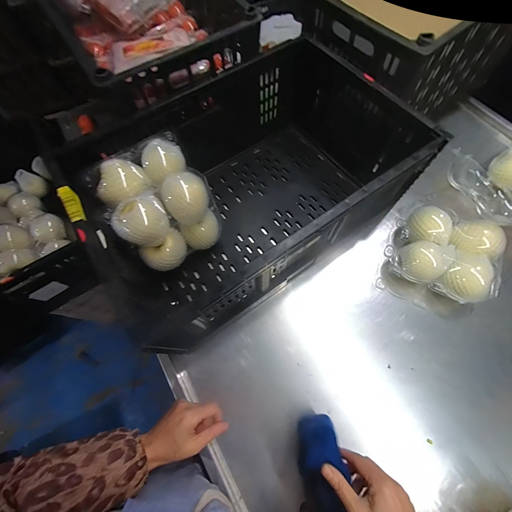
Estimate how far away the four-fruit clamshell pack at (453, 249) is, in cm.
52.0
